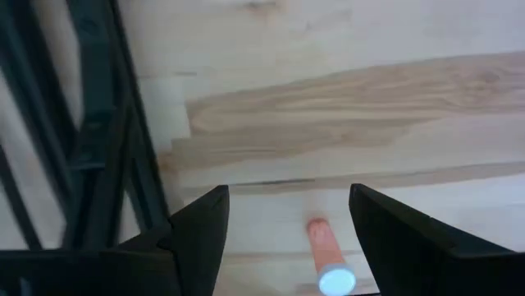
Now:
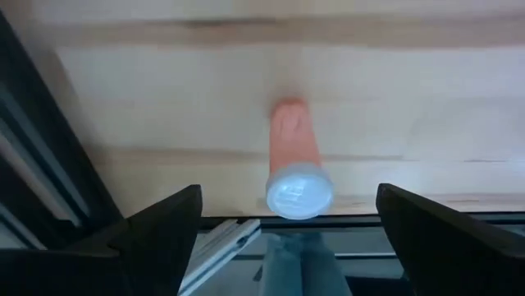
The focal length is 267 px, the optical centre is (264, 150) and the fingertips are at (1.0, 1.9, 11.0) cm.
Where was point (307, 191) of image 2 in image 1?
[340, 280]
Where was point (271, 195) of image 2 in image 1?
[321, 285]
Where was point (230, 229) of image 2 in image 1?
out of view
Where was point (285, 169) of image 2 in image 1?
[326, 267]
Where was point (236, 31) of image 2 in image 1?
[287, 186]
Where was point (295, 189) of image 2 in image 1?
[334, 279]
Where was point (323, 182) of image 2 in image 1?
[349, 273]
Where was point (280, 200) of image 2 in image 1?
[327, 287]
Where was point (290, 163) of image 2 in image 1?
[329, 263]
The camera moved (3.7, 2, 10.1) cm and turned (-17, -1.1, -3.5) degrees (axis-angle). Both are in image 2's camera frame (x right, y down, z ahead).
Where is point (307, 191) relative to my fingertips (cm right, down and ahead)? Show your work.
In image 1: (340, 280)
Lens distortion: small, but there's too little parallax to triangulate reliably
Depth by eye: about 10.2 cm
Right of the camera = (x - centre x) * depth / focal length = (307 - 264) * 10.2 / 267 = 1.6 cm
Down from the camera = (y - centre y) * depth / focal length = (191 - 150) * 10.2 / 267 = 1.6 cm
From the fingertips = (right, down, depth) - fingertips = (1.6, 1.6, 10.2) - (1.0, 1.9, 11.0) = (0.6, -0.3, -0.8) cm
If I closed now, would that point be between the fingertips? yes
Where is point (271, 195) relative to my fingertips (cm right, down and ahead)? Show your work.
In image 1: (321, 285)
Lens distortion: small
With the camera's turn undone = (321, 285) rotated by (17, 1.1, 3.5) degrees = (315, 200)
Parallax in x = 315 - 271 = 44 px
Pixels from centre = 315 - 264 = 51 px
Depth = (focal length * move right - pixels from centre * move ahead) / parallax = (267 * 3.7 - 51 * 10.1) / 44 = (987.9 - 515.1) / 44 = 472.8 / 44 = 10.7 cm
Right of the camera = (x - centre x) * depth / focal length = (271 - 264) * 10.7 / 267 = 0.3 cm
Down from the camera = (y - centre y) * depth / focal length = (195 - 150) * 10.7 / 267 = 1.8 cm
From the fingertips = (right, down, depth) - fingertips = (0.3, 1.8, 10.7) - (1.0, 1.9, 11.0) = (-0.7, -0.1, -0.3) cm
If I closed now, would that point be between the fingertips? yes
